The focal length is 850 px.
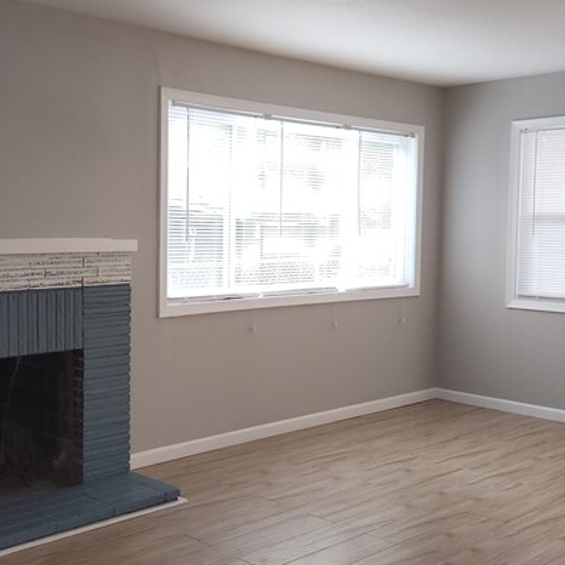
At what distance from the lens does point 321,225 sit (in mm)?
5870

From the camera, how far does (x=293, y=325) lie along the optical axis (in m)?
5.68

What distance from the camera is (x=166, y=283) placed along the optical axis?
190 inches

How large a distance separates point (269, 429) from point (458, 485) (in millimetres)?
1339

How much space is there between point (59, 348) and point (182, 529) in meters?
1.05

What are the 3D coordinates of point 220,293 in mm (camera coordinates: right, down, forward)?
(-378, 70, 5178)

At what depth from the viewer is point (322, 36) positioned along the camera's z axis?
16.1 feet

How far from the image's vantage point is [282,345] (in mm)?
5596

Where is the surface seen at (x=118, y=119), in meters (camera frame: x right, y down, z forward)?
(-0.89, -0.89, 4.54)

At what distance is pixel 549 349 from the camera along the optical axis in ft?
20.6

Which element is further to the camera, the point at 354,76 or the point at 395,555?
the point at 354,76

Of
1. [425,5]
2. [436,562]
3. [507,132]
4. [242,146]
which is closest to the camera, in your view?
[436,562]

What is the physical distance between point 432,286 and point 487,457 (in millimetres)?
1909

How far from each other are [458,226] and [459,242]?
0.12 meters

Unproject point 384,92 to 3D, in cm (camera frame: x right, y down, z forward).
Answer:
(74, -139, 626)

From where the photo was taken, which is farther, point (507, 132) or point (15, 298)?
point (507, 132)

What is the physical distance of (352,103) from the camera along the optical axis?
6.01 meters

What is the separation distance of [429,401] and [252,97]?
2941 mm

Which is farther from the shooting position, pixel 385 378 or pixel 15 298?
pixel 385 378

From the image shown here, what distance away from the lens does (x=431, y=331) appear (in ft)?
22.6

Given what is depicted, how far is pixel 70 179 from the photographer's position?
14.2ft

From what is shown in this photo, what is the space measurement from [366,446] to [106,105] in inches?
104

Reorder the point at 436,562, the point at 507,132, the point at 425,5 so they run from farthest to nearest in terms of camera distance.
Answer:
the point at 507,132, the point at 425,5, the point at 436,562
